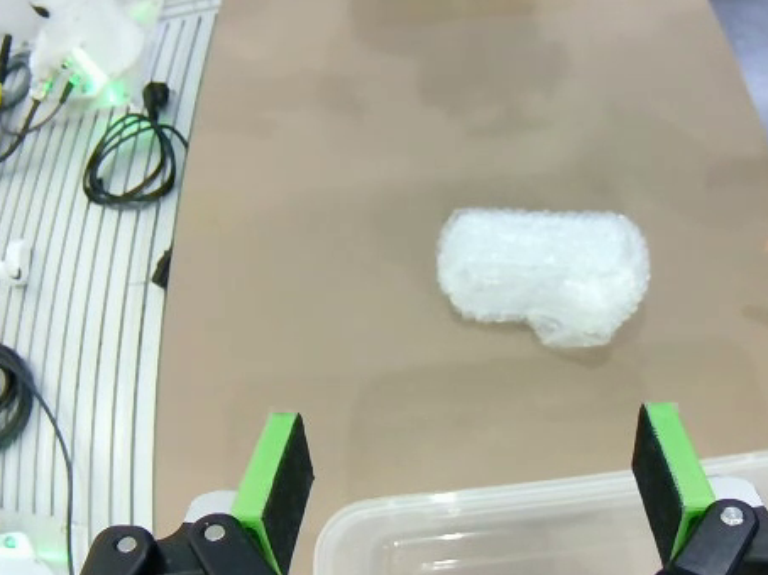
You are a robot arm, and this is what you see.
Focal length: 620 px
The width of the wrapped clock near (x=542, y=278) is 10.0 centimetres.
